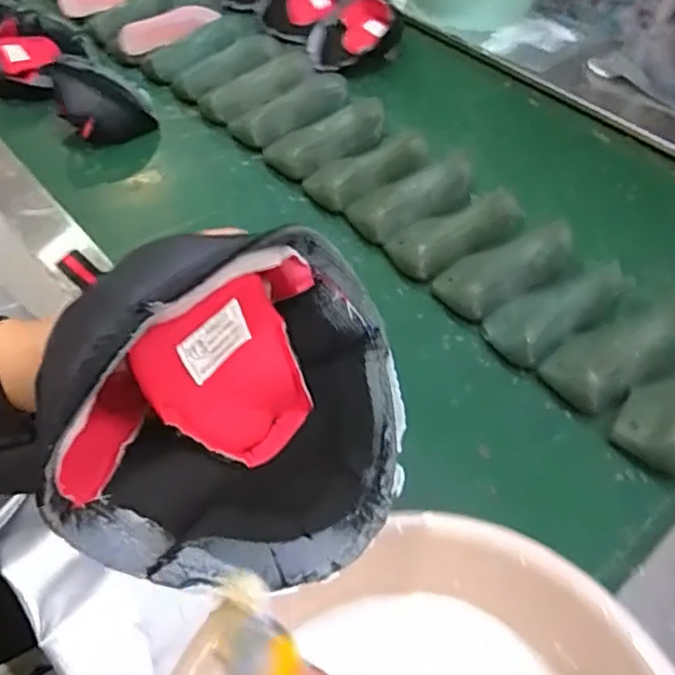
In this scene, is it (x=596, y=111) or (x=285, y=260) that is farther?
(x=596, y=111)

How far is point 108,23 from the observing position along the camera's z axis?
1.191 metres

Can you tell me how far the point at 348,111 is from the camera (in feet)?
3.108

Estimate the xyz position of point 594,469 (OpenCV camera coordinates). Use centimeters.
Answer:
(25.7, 13.2, 63.5)

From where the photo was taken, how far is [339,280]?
1.007ft

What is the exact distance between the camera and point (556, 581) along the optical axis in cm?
41.2

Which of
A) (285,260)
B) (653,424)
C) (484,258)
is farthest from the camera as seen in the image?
(484,258)

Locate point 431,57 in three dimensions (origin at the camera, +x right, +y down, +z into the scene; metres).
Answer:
(0.181, -0.540, 1.226)

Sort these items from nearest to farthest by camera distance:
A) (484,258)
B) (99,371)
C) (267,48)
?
(99,371)
(484,258)
(267,48)

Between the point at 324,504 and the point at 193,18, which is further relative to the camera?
the point at 193,18

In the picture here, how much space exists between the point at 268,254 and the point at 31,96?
91.1 centimetres

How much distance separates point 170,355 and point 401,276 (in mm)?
577

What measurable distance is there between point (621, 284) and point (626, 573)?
0.373 meters

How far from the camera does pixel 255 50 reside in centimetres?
104.8

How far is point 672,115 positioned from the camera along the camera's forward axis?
1.101 meters

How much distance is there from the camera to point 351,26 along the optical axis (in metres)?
1.183

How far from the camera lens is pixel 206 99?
39.63 inches

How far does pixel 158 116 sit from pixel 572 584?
92.4cm

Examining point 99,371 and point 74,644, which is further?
point 74,644

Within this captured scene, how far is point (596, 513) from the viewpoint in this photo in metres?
0.598

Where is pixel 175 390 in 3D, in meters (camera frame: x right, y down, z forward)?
(-0.071, 0.023, 0.278)

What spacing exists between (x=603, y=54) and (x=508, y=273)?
659mm

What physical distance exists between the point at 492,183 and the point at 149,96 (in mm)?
586
